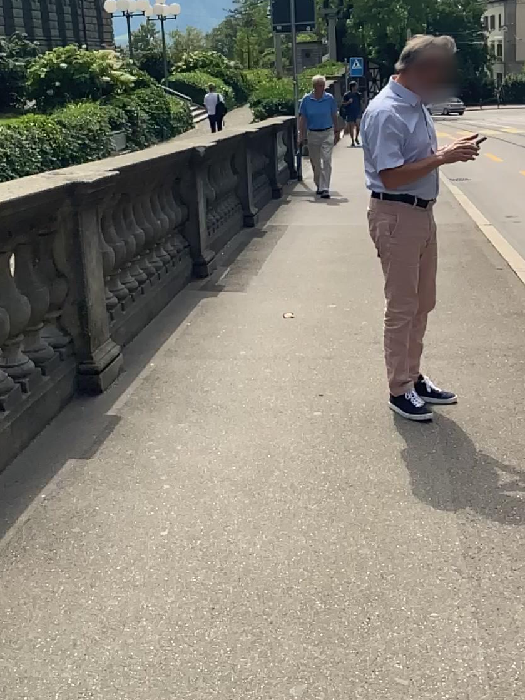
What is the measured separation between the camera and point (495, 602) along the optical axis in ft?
9.51

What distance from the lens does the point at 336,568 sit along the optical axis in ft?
10.2

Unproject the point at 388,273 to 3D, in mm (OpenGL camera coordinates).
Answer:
(556, 339, -4409)

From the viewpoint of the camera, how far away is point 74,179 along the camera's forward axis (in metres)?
4.60

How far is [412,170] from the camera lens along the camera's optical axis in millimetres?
4240

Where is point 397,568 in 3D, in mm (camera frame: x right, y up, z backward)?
(409, -659, -3096)

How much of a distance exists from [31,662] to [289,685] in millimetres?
657

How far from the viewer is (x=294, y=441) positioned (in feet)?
13.5

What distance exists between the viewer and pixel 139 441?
4133 mm

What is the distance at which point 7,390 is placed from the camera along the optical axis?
13.5 ft

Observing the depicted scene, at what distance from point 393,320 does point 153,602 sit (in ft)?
6.60

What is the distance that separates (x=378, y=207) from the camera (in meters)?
4.33

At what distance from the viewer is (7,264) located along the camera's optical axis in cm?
414

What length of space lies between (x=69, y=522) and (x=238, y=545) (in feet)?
1.95

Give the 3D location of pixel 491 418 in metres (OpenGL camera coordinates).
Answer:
(0.99, -0.29, -4.36)
